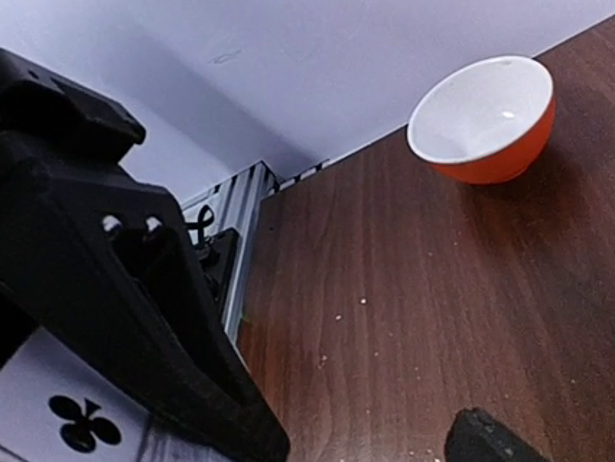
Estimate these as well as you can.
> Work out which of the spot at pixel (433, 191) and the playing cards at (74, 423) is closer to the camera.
The playing cards at (74, 423)
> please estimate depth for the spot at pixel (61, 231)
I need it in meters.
0.079 meters
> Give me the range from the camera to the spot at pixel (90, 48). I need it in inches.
20.0 inches
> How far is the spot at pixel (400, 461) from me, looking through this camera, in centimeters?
25.8 centimeters
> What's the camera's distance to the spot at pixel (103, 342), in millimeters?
83 millimeters
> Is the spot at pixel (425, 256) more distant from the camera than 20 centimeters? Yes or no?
Yes
